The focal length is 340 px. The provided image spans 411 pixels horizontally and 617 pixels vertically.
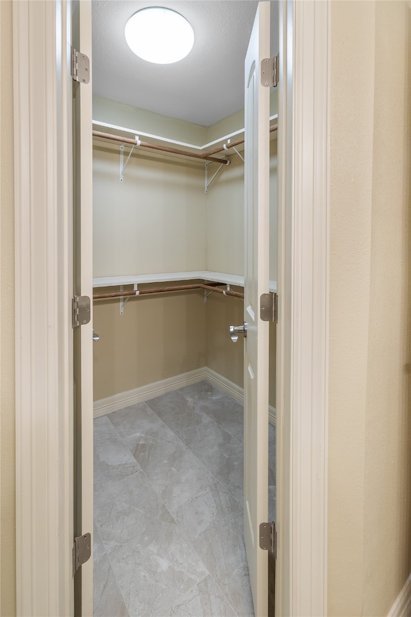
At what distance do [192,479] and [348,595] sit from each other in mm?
1170

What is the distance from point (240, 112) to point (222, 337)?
77.1 inches

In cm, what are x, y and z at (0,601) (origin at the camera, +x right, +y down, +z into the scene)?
(-48, 68, 79)

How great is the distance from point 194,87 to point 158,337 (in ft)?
6.60

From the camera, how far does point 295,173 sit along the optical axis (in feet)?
2.95

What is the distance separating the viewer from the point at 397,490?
3.68ft

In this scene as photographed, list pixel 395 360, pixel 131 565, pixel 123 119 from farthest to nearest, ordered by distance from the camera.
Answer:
pixel 123 119 > pixel 131 565 > pixel 395 360

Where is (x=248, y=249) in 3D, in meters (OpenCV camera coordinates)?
(0.18, -0.25, 1.41)

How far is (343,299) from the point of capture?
3.04 feet

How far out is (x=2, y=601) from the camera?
0.80 meters

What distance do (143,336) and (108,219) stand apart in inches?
40.9

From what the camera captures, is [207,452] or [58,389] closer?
[58,389]

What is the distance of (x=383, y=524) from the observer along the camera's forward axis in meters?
1.06

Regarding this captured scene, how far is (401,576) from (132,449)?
1.65m

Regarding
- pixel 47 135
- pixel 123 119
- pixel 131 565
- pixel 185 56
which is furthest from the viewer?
pixel 123 119

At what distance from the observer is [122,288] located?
9.34 ft

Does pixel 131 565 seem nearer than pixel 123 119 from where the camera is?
Yes

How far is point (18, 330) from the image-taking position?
0.78m

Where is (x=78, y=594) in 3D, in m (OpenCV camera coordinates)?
(-0.41, 0.92, 1.10)

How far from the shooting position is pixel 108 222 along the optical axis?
277 centimetres

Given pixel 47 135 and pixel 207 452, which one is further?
pixel 207 452

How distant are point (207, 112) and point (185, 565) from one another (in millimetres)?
3104

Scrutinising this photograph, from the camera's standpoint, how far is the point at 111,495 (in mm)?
1894
